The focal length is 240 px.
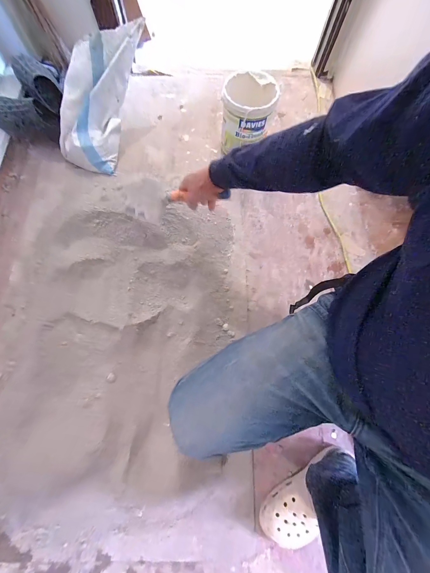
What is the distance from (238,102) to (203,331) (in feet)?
2.354

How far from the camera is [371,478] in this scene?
0.327 meters

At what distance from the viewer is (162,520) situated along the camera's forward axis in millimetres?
558

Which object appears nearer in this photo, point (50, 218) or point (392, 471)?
point (392, 471)

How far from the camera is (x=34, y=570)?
544 millimetres

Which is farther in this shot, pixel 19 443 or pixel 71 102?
pixel 71 102

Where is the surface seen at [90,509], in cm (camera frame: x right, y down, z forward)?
(-27.8, 49.7, 52.8)

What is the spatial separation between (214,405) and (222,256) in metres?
0.475

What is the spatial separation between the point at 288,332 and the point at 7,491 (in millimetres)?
698

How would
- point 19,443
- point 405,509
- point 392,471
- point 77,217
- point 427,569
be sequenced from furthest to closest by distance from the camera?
1. point 77,217
2. point 19,443
3. point 392,471
4. point 405,509
5. point 427,569

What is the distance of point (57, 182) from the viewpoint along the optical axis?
2.781 ft

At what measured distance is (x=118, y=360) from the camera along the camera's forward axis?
0.632 m

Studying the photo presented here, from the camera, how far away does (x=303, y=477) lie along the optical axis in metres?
0.565

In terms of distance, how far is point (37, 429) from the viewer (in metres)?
0.571

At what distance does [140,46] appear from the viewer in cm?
111.6

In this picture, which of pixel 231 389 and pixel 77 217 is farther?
pixel 77 217

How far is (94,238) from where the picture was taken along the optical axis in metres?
0.727

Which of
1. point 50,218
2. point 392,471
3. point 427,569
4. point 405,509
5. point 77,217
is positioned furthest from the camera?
point 50,218

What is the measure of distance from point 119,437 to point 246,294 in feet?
1.648

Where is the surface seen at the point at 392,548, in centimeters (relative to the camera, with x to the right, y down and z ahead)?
(20.1, 29.8, 26.9)

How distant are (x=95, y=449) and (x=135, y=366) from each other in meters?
0.194

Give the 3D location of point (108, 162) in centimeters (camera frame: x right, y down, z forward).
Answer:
(-37.3, -43.7, 83.3)

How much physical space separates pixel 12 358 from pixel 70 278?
0.866 ft
